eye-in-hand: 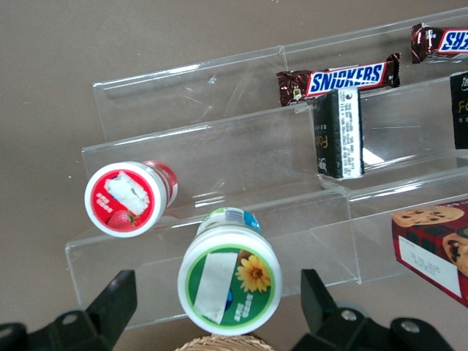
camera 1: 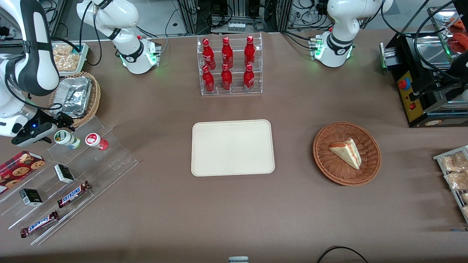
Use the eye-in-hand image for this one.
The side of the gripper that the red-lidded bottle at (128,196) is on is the left.
